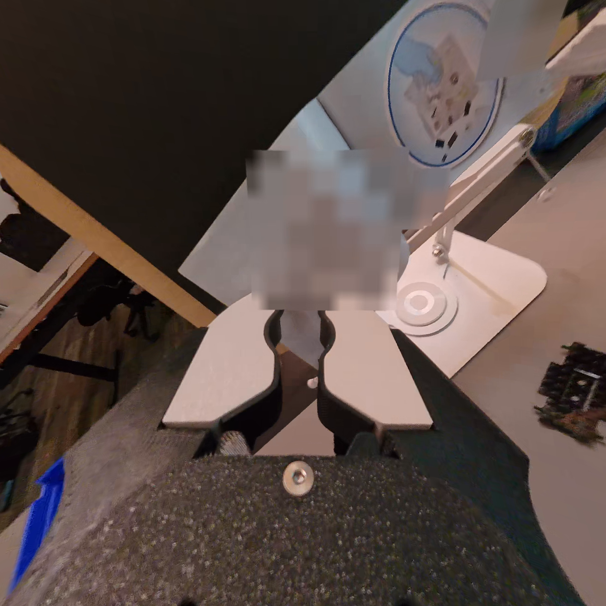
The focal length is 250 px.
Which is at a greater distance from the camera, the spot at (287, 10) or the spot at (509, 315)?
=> The spot at (509, 315) is the farther one.
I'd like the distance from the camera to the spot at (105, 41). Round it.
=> Estimated at 13 cm.
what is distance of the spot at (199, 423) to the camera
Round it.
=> Around 6 cm.
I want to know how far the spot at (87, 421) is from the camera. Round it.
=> Looks like 201 cm.
